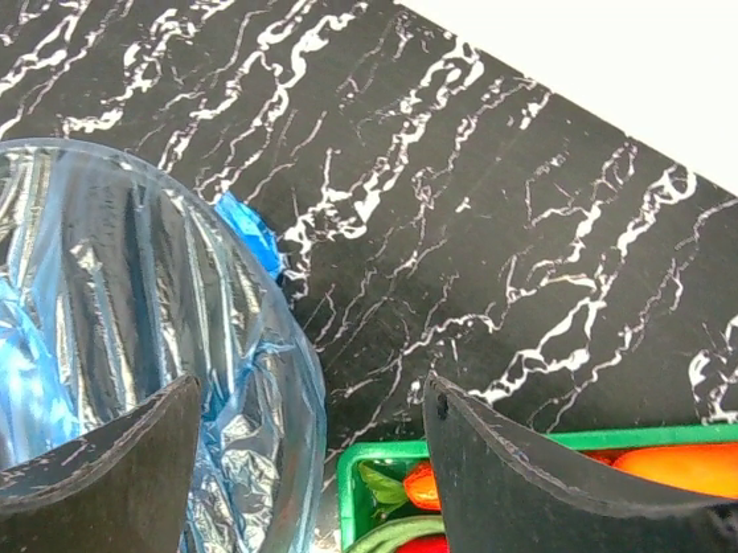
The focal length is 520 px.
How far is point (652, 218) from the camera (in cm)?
42.5
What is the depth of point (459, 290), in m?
0.445
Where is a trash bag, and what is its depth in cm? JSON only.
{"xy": [66, 281], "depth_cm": 20.9}
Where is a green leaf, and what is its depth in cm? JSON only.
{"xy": [389, 492], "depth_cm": 39.3}
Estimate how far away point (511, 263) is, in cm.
44.1
